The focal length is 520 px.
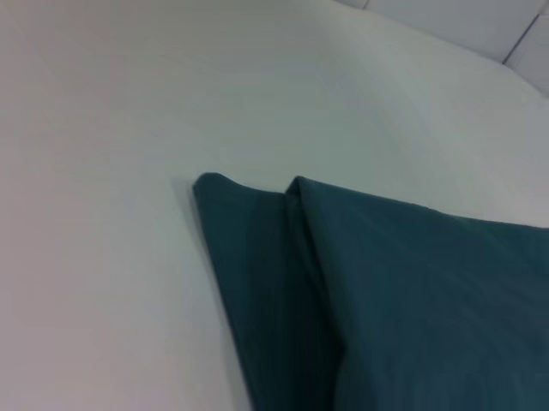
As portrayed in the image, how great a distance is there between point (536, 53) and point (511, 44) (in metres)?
0.056

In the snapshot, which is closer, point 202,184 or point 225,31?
point 202,184

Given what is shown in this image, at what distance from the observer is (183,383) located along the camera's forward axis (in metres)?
0.225

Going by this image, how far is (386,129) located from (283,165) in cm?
19.2

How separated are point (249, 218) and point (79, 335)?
12.6 centimetres

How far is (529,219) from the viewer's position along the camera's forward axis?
520mm

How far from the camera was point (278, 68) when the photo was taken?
0.561 meters

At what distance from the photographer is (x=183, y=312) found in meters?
0.253

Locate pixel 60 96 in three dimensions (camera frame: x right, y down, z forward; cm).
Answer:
(-13.9, -7.5, 35.1)

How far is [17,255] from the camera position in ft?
0.785

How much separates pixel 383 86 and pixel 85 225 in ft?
1.605

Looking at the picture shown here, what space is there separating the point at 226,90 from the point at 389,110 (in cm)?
22.4

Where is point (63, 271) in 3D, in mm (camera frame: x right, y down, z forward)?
(-95, 28, 243)

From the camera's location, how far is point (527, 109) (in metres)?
0.890

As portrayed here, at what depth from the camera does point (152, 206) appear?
0.994ft

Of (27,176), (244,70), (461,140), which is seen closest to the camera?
(27,176)

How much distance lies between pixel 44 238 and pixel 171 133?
0.468ft

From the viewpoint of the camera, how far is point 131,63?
16.87 inches

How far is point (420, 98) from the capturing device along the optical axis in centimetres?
68.7

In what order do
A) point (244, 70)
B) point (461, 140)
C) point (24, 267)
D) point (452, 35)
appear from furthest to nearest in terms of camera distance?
point (452, 35) → point (461, 140) → point (244, 70) → point (24, 267)

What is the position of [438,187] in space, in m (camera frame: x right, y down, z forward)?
(0.158, -0.020, 0.489)

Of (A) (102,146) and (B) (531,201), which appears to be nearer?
(A) (102,146)

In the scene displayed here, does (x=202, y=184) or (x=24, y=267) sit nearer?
(x=24, y=267)
